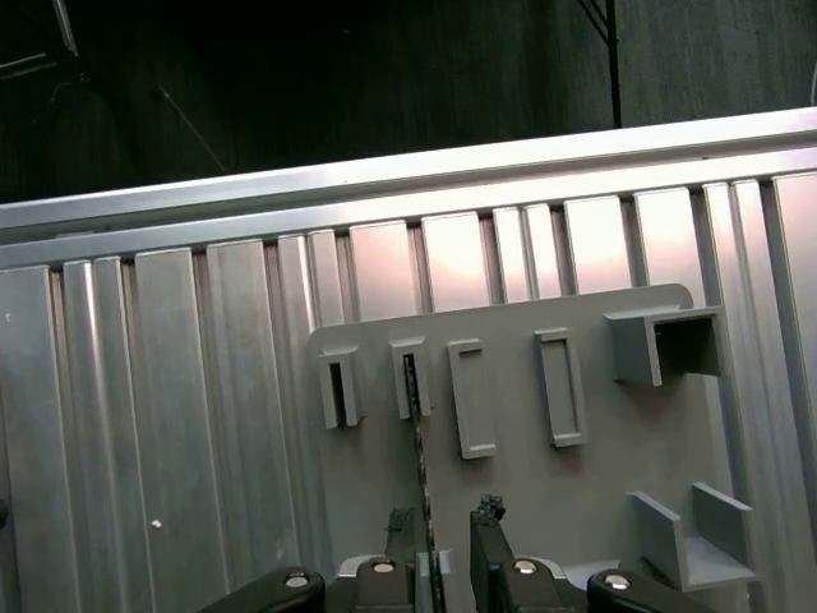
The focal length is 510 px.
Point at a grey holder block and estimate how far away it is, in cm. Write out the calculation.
Location: (712, 558)
Opposite edges: (641, 544), (751, 530)
Size in the image = sqrt((751 - 641)^2 + (544 - 530)^2) = 111 px
Physical size: about 5.0 cm
Depth = focal length * physical size / size in the image = 510 * 5.0 / 111 = 23.0 cm
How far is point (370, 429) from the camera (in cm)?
26.6
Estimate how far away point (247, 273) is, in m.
0.276
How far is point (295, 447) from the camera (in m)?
0.271
